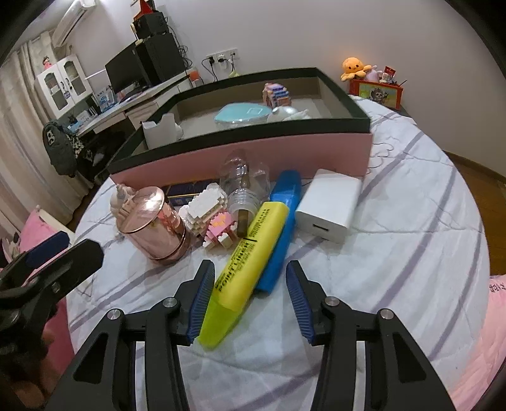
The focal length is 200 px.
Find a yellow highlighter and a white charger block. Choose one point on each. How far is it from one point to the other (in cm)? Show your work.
Yellow highlighter: at (234, 286), depth ≈ 10.4 cm
White charger block: at (324, 213), depth ≈ 12.4 cm
Gap across the image ≈ 7.1 cm
Depth gap = 12.4 − 10.4 = 2.0 cm
Straight-line distance = √(gap across the image² + depth gap²) = √(7.1² + 2.0²) = 7.4 cm
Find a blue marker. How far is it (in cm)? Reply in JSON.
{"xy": [287, 189], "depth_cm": 15.2}
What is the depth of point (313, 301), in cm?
7.4
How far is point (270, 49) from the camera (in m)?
0.93
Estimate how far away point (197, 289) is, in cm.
8.7
